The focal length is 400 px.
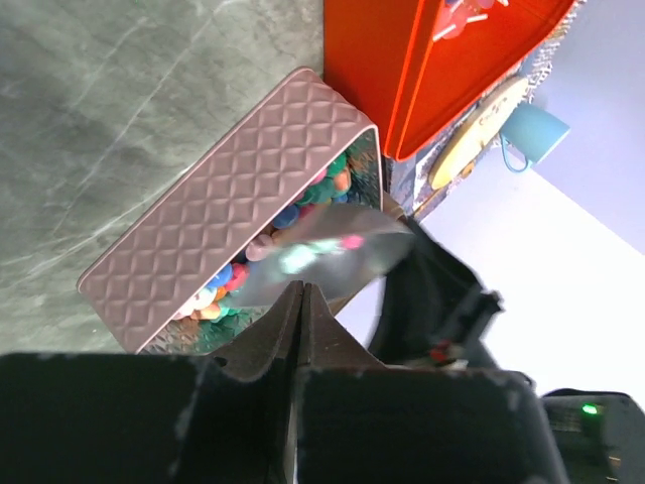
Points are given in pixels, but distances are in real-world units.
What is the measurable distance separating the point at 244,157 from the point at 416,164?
36.3 centimetres

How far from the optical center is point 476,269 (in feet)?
3.06

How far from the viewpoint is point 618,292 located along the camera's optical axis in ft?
2.82

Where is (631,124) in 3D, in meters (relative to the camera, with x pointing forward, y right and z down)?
(0.654, 0.520, -0.201)

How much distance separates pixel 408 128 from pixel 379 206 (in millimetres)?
89

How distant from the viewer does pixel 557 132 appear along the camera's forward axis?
68.9 cm

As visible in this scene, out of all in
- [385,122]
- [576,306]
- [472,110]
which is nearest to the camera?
[385,122]

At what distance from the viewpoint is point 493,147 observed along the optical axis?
910 mm

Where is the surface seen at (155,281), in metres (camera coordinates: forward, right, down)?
(0.188, -0.079, 0.018)

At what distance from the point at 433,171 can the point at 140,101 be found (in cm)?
51.0

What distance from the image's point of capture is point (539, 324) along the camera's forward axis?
0.88 meters

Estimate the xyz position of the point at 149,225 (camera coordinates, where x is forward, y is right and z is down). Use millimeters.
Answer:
(195, -85, -9)

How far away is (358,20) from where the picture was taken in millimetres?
173

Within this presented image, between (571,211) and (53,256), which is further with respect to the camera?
(571,211)

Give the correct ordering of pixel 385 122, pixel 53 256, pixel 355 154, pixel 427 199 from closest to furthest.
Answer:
1. pixel 53 256
2. pixel 385 122
3. pixel 355 154
4. pixel 427 199

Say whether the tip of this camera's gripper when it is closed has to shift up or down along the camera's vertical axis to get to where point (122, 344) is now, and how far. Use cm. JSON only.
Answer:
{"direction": "down", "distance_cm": 2.9}

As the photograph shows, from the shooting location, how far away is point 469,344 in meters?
0.27

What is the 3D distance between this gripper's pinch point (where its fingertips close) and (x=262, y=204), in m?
0.06

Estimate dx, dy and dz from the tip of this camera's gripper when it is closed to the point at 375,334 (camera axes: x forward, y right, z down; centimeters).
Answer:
(15.5, 4.8, 5.2)

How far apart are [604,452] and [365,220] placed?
0.624 ft

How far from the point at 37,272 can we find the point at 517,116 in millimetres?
769

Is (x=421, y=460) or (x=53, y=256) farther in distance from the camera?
(x=53, y=256)

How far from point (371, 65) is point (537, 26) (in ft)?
0.60

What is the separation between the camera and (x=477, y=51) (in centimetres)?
28.0

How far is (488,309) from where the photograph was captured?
0.987 ft

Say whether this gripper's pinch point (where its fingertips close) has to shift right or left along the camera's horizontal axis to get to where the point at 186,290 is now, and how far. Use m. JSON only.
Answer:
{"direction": "left", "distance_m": 0.057}

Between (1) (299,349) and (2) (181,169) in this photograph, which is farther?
(2) (181,169)
